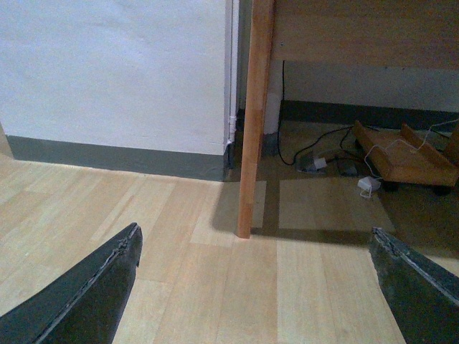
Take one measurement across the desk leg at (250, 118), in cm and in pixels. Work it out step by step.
True size ≈ 4.5 cm
Edge pixels: (244, 118), (263, 119)
Size in pixels = √((263 - 244)² + (119 - 118)²) = 19 px
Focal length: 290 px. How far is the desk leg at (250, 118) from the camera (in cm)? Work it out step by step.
Depth = focal length × true size / size in pixels = 290 × 4.5 / 19 = 68.7 cm
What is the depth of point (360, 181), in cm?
105.5
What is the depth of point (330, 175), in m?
1.142
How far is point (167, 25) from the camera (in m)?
0.819
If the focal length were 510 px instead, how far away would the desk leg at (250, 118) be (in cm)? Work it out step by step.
Depth = focal length × true size / size in pixels = 510 × 4.5 / 19 = 120.8 cm
